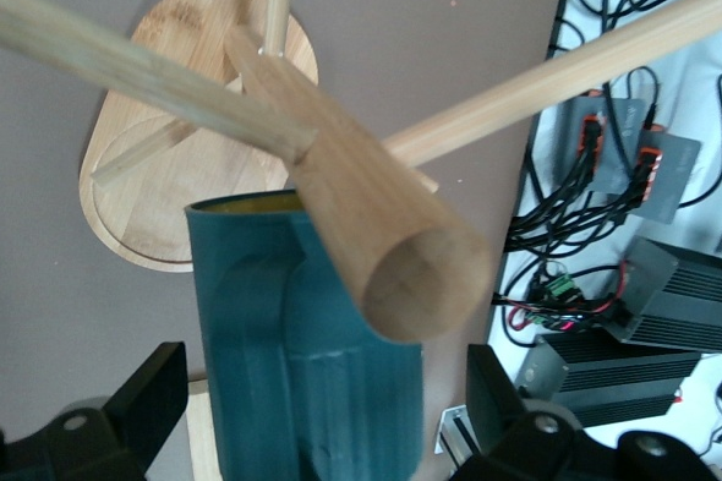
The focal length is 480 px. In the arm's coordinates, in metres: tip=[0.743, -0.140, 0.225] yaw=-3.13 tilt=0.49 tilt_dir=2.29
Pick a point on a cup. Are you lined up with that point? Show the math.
Cup: pixel (304, 346)
Spot straight below the gripper: (243, 156)
Error right in the picture ≈ -0.013 m (measured in the arm's xy plane; from this camera angle, the point appears right of the landing spot)
Error up in the picture ≈ 0.045 m (measured in the arm's xy plane; from this camera angle, the point appears below the landing spot)
Picture right, in the arm's axes = (cos(yaw), sin(yaw)) = (cos(-3.13), sin(-3.13)) = (-1.000, -0.012)
Picture up, in the arm's axes = (-sin(yaw), cos(yaw)) = (0.012, -1.000)
Move = error right · picture right + error up · picture up = -0.013 · (-1.000, -0.012) + 0.045 · (0.012, -1.000) = (0.014, -0.045) m
Goal = tip + move = (0.743, -0.140) + (0.014, -0.045) = (0.757, -0.185) m
Length of the move = √(0.014² + (-0.045)²) = 0.047 m
Lined up (within 0.02 m)? 0.047 ≥ 0.02, so no
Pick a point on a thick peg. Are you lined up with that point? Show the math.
Thick peg: pixel (372, 218)
Spot straight below the gripper: (243, 156)
Error right in the picture ≈ -0.002 m
Error up in the picture ≈ 0.087 m (measured in the arm's xy plane; from this camera angle, the point appears below the landing spot)
Picture right, in the arm's axes = (cos(yaw), sin(yaw)) = (cos(-3.13), sin(-3.13)) = (-1.000, -0.012)
Picture up, in the arm's axes = (-sin(yaw), cos(yaw)) = (0.012, -1.000)
Move = error right · picture right + error up · picture up = -0.002 · (-1.000, -0.012) + 0.087 · (0.012, -1.000) = (0.003, -0.087) m
Goal = tip + move = (0.743, -0.140) + (0.003, -0.087) = (0.746, -0.227) m
Length of the move = √(0.003² + (-0.087)²) = 0.087 m
Lined up (within 0.02 m)? 0.087 ≥ 0.02, so no
